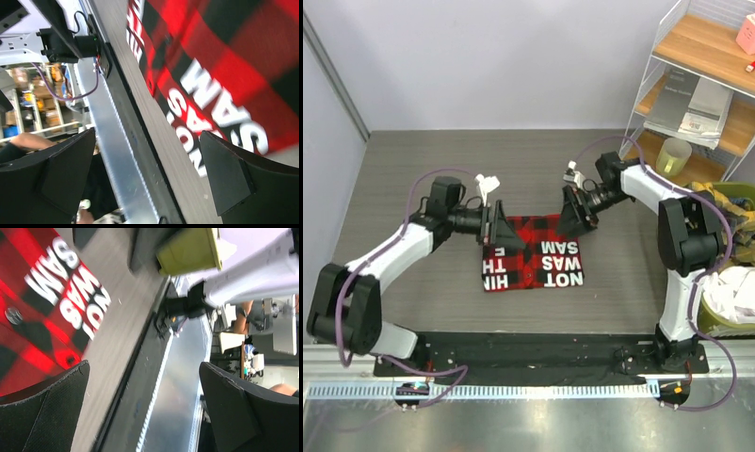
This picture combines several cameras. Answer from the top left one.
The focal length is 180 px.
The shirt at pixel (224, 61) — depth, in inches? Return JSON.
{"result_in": 6.1}
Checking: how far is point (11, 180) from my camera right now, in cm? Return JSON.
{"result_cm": 6.1}
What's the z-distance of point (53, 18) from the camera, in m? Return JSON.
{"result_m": 0.178}
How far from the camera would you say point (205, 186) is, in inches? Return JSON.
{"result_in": 10.6}
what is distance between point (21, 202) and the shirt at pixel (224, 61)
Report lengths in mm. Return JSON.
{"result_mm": 161}
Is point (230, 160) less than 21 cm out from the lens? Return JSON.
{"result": true}
